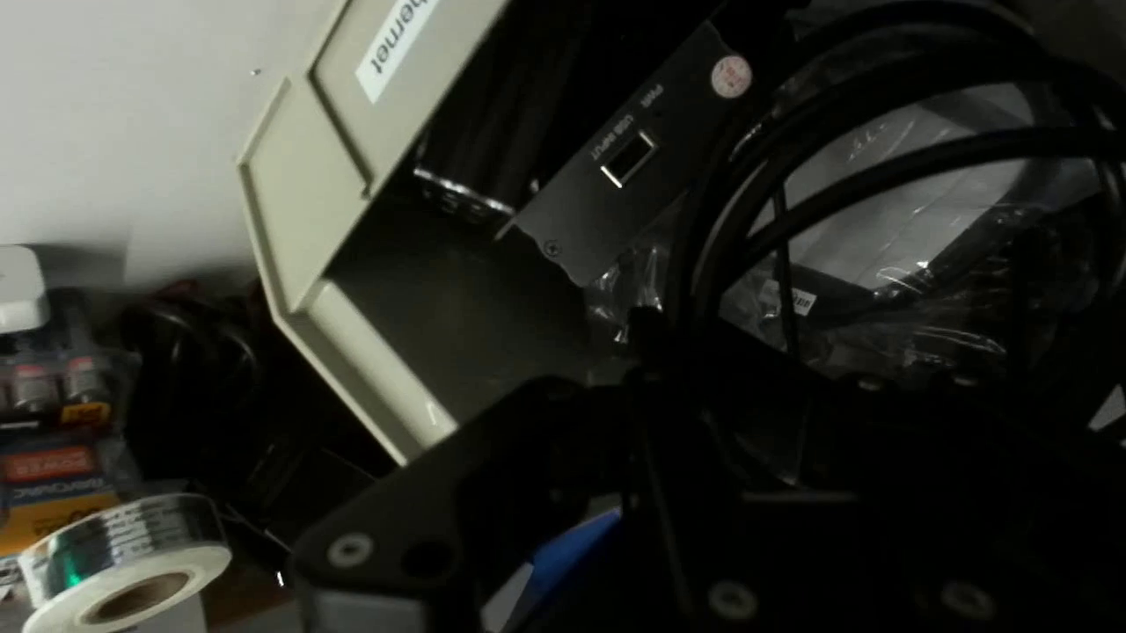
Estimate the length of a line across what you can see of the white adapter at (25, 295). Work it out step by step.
True size ≈ 2.9 cm
Edge pixels: (25, 247), (25, 330)
Apparent size = 330 - 247 = 83 px
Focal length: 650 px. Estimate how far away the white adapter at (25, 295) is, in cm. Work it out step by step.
Distance = focal length * true size / apparent size = 650 * 2.9 / 83 = 22.7 cm
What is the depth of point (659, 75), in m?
0.18
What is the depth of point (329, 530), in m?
0.08
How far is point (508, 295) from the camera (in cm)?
23.3
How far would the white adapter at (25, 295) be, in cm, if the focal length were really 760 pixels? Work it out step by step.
Distance = focal length * true size / apparent size = 760 * 2.9 / 83 = 26.6 cm
